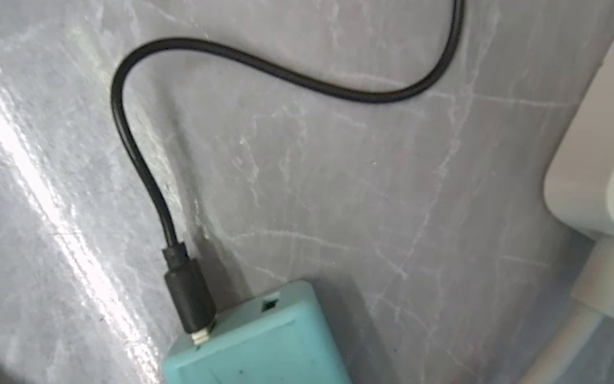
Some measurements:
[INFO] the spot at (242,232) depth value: 13.2 centimeters
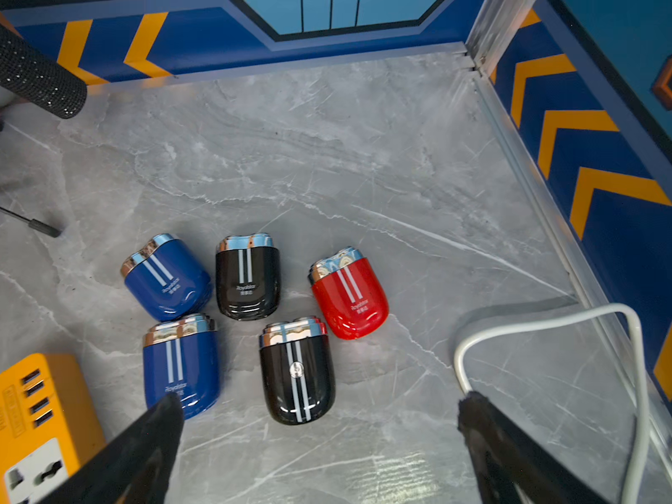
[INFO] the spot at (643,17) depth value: 26.7 centimeters
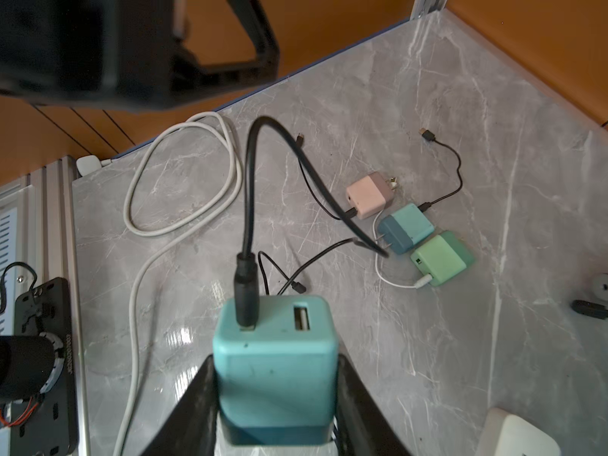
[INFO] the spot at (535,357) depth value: 28.1 centimeters
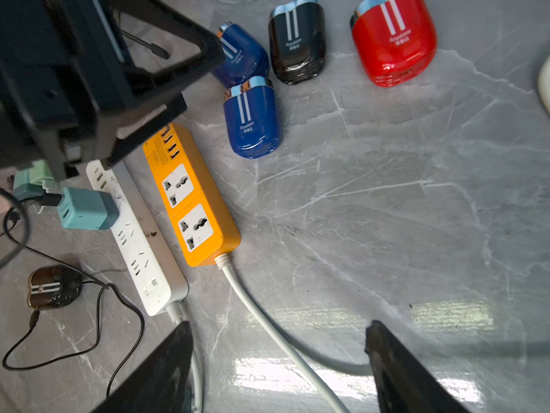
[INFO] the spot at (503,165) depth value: 16.5 centimeters
